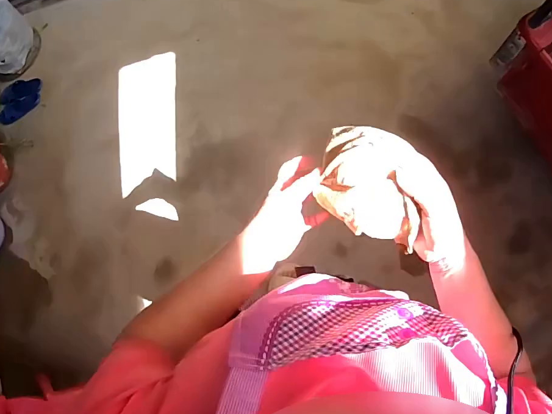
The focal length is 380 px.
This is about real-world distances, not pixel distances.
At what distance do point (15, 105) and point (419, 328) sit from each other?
1.808 m

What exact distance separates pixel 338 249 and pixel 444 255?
0.893 metres

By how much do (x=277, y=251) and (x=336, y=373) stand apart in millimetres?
214

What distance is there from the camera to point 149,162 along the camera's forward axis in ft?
4.517

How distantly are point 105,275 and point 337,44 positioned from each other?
4.526ft

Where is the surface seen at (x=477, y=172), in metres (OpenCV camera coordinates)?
(0.818, -0.121, 1.363)

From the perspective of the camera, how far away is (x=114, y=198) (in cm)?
134.6

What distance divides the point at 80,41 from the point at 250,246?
1.666 m

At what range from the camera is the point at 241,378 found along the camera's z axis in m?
0.229

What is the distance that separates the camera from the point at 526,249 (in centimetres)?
123.4

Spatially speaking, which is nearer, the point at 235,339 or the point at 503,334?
the point at 235,339

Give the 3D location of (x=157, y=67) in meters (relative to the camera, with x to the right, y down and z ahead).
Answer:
(-0.498, -0.570, 1.436)

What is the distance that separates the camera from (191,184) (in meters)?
1.371

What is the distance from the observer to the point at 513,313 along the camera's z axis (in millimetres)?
1307

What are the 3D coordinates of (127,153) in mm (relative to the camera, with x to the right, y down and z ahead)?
(-581, -199, 1378)

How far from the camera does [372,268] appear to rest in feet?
3.850

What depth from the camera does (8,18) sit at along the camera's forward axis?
1.238 metres

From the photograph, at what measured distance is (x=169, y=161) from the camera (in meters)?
1.374

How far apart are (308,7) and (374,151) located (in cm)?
148.8
